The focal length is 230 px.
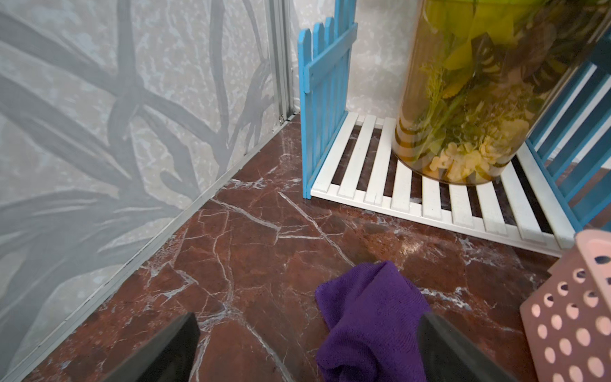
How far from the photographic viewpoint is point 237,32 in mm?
366

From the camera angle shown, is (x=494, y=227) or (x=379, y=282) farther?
(x=494, y=227)

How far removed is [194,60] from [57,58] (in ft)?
0.463

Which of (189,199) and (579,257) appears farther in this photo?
(189,199)

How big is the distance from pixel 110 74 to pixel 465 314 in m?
0.391

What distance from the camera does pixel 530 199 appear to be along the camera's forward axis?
0.880ft

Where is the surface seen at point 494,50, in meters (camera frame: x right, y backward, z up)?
(0.159, -0.196, 0.110)

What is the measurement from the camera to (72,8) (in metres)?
0.201

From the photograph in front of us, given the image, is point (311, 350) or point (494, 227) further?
point (494, 227)

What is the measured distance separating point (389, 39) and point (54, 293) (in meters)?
0.532

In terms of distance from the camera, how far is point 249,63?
1.328 feet

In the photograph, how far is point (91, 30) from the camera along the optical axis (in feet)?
0.705

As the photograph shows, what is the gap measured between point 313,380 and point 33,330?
0.278 m

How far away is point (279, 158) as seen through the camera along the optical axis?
36.1 centimetres

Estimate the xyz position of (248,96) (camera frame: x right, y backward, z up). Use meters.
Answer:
(-0.103, -0.424, 0.160)

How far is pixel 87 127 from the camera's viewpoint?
22.8cm

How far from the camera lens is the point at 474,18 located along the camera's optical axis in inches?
7.49
